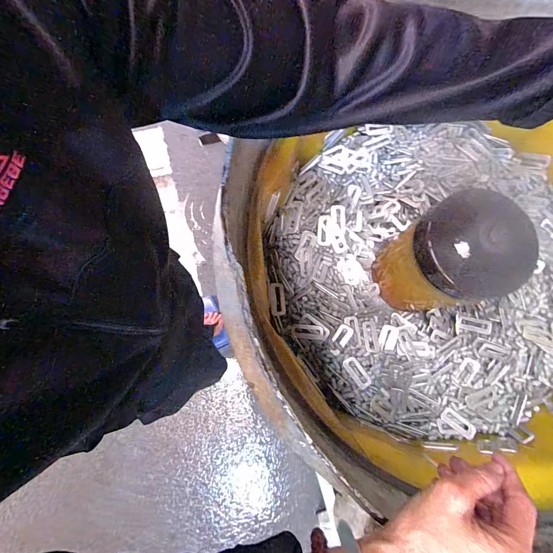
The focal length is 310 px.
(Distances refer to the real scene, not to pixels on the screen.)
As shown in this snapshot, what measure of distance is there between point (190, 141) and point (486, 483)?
184.7cm

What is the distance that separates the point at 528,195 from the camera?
62.0 cm

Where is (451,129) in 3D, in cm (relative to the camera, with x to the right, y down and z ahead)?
(36.9, -30.9, 64.6)

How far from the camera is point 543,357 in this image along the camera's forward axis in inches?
21.79

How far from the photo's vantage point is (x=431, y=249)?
0.449 meters

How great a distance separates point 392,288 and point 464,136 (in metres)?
0.352

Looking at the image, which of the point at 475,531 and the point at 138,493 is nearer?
the point at 475,531

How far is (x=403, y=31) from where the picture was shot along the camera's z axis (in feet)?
0.721

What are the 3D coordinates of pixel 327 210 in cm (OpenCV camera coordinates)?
(10.3, -13.4, 62.1)

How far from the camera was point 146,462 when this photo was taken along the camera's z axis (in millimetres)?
1424

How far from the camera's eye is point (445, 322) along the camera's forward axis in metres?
0.641

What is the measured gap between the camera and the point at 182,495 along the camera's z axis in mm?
1371

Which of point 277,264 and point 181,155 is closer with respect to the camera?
point 277,264

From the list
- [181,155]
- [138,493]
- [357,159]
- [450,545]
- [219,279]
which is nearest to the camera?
[450,545]

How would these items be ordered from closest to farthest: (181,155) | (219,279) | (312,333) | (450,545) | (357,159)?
(450,545)
(219,279)
(312,333)
(357,159)
(181,155)

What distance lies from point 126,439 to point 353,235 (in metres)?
1.433

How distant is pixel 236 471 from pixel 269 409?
1.273 metres

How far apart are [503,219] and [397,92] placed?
0.288 meters

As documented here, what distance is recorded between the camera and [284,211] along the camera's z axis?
0.610 m

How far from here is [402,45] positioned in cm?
22.5

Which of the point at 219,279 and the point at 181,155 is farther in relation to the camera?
the point at 181,155

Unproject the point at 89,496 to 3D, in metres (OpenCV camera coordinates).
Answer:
(-0.812, 0.955, 1.334)

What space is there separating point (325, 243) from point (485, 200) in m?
0.266
